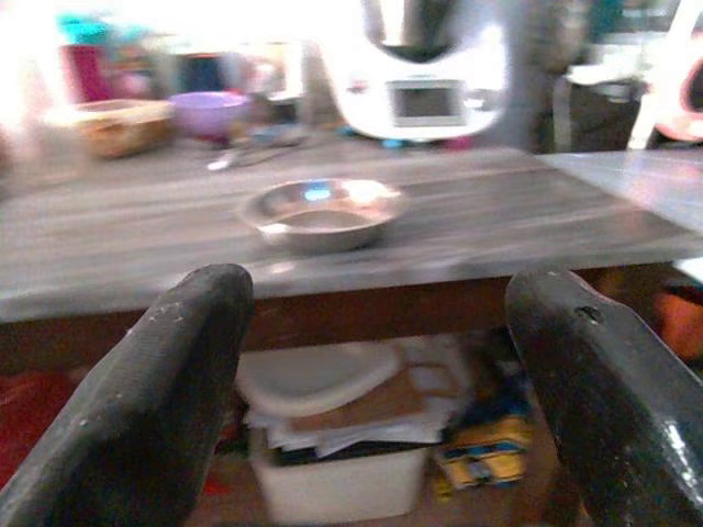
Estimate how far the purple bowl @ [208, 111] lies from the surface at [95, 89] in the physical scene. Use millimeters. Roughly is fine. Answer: 208 millimeters or so.
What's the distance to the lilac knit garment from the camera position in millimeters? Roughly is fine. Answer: I can't find the lilac knit garment in this picture.
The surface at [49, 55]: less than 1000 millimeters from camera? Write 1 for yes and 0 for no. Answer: 1
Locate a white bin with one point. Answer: [339, 483]
